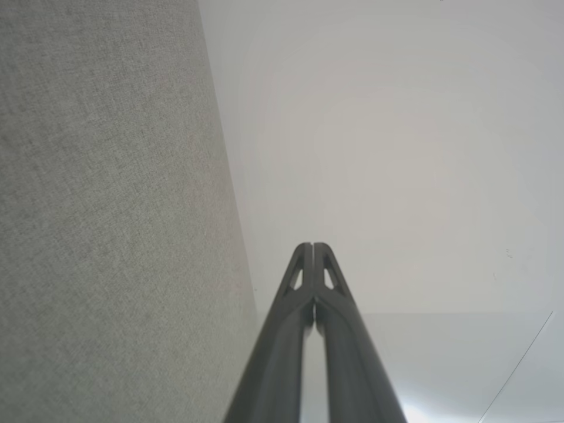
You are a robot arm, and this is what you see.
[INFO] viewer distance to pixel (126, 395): 21.3 centimeters.
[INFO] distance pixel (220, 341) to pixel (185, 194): 19.1 centimeters.
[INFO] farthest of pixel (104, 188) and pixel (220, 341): Pixel (220, 341).
